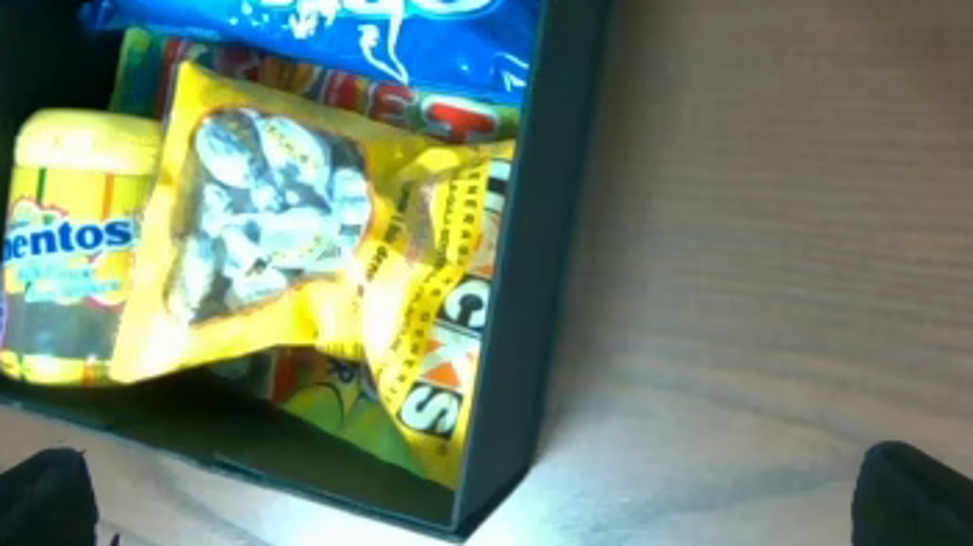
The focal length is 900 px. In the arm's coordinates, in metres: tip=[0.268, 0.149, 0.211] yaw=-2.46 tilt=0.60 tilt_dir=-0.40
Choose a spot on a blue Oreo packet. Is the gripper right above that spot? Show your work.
Blue Oreo packet: pixel (417, 20)
Where the gripper would land: (661, 351)
Error right in the picture ≈ -0.073 m
Error up in the picture ≈ 0.108 m
Picture right, in the arm's axes = (cos(yaw), sin(yaw)) = (cos(-2.46), sin(-2.46)) = (-0.777, -0.630)
Picture up, in the arm's axes = (-sin(yaw), cos(yaw)) = (0.630, -0.777)
Move = error right × picture right + error up × picture up = -0.073 × (-0.777, -0.630) + 0.108 × (0.630, -0.777) = (0.125, -0.038) m
Goal = tip + move = (0.268, 0.149) + (0.125, -0.038) = (0.393, 0.111) m
Length of the move = √(0.125² + (-0.038)²) = 0.131 m
Lined up (within 0.02 m)? 0.131 ≥ 0.02, so no
